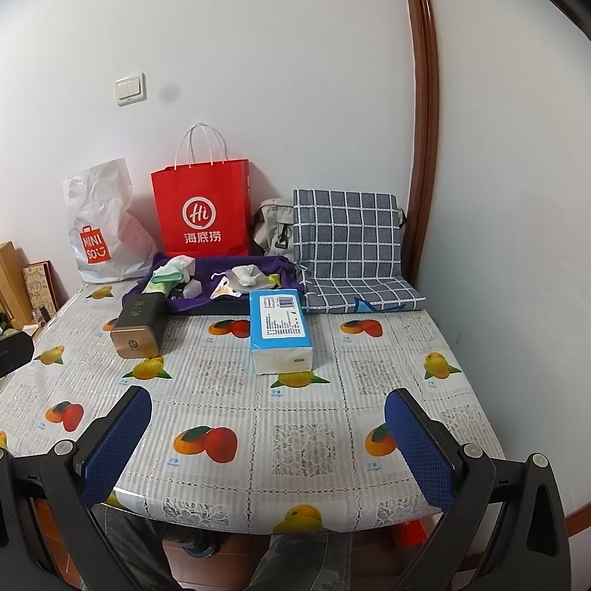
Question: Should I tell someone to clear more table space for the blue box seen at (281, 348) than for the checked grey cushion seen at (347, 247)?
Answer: no

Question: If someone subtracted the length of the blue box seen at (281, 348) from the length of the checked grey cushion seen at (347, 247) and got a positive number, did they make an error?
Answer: no

